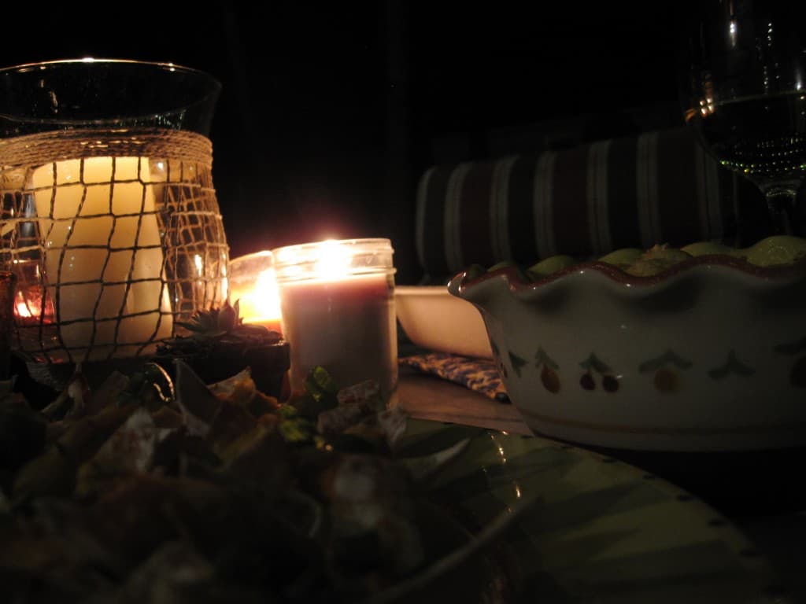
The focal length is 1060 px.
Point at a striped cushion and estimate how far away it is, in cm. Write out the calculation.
Position in the image: (582, 203)
Endpoints: (418, 220), (754, 189)
Apparent size = √((754 - 418)² + (220 - 189)²) = 337 px
Real size ≈ 49.6 cm
Distance = focal length × real size / apparent size = 1060 × 49.6 / 337 = 156.0 cm
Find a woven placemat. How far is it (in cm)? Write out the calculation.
Position in the image: (462, 372)
Endpoints: (401, 357), (505, 389)
Apparent size = √((505 - 401)² + (389 - 357)²) = 109 px
Real size ≈ 8.0 cm
Distance = focal length × real size / apparent size = 1060 × 8.0 / 109 = 77.8 cm
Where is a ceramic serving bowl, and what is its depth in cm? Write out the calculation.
Position in the image: (441, 321)
Endpoints: (395, 294), (492, 351)
Apparent size = √((492 - 395)² + (351 - 294)²) = 113 px
Real size ≈ 8.7 cm
Distance = focal length × real size / apparent size = 1060 × 8.7 / 113 = 81.6 cm
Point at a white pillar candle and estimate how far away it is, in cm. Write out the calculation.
Position in the image: (101, 254)
Endpoints: (86, 159), (121, 355)
Apparent size = √((121 - 86)² + (355 - 159)²) = 199 px
Real size ≈ 13.4 cm
Distance = focal length × real size / apparent size = 1060 × 13.4 / 199 = 71.4 cm
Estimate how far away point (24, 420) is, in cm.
44.9
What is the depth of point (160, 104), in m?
0.733
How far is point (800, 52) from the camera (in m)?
0.630
